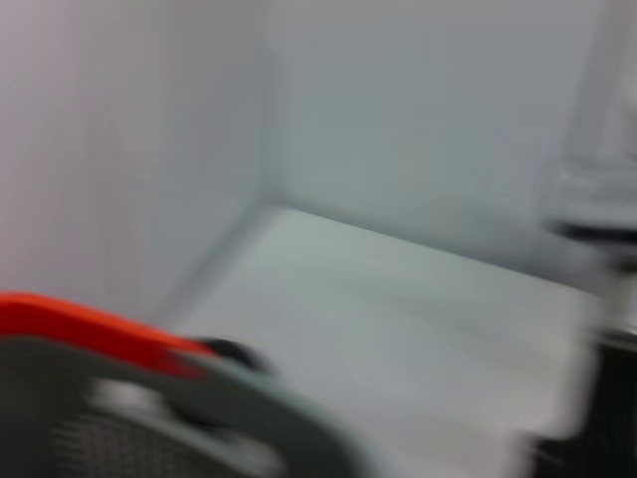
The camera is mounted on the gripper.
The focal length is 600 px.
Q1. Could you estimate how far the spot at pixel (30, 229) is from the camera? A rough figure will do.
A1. 43 cm, roughly.

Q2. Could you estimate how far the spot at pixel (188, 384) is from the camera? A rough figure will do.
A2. 34 cm, roughly.

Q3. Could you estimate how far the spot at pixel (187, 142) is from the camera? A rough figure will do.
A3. 61 cm, roughly.

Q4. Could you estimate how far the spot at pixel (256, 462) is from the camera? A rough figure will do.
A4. 35 cm, roughly.

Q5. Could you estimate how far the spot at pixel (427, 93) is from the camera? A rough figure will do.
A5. 74 cm, roughly.

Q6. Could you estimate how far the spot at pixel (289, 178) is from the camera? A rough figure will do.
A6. 86 cm, roughly.

